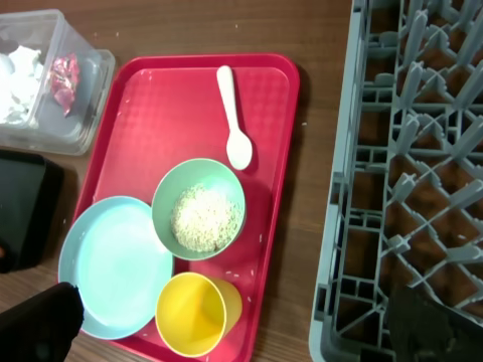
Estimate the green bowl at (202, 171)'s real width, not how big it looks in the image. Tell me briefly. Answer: The green bowl at (202, 171): about 11.5 cm.
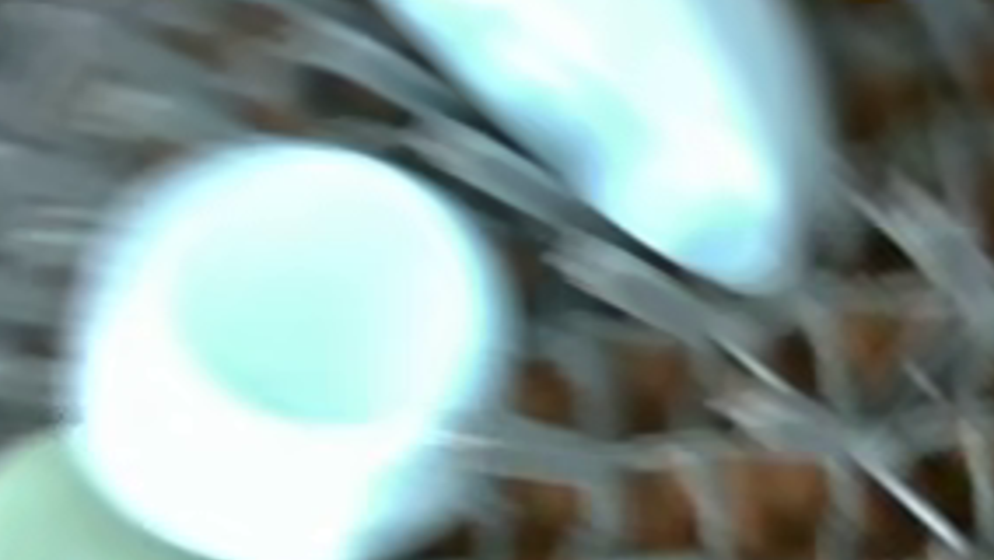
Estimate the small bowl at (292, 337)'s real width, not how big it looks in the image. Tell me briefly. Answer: The small bowl at (292, 337): about 10.3 cm.
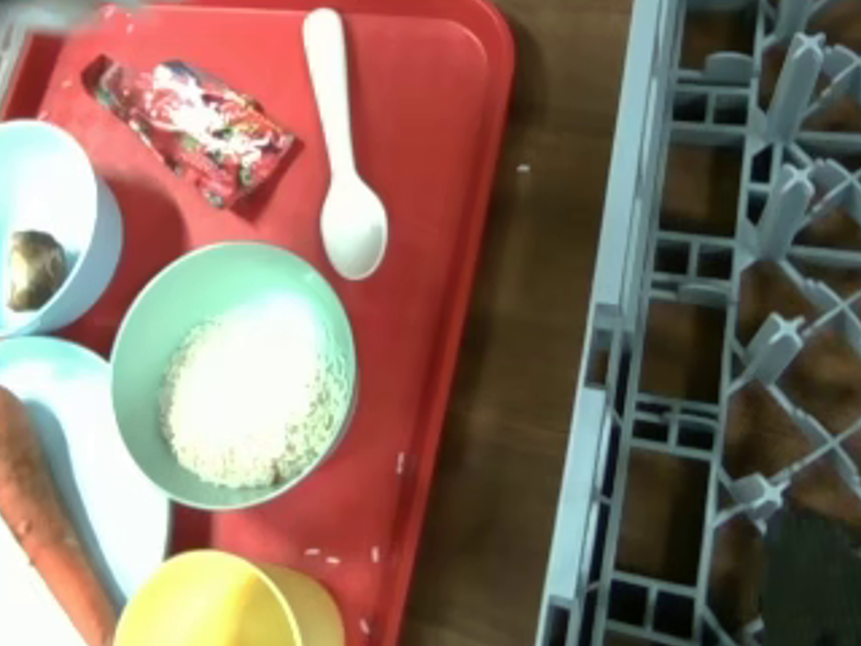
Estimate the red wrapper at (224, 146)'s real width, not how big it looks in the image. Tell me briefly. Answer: The red wrapper at (224, 146): about 5.4 cm.
